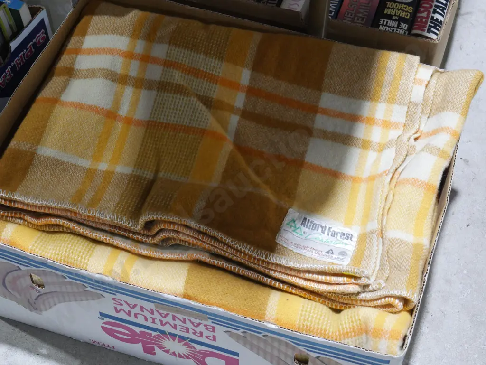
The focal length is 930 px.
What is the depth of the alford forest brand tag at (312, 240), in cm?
95.8
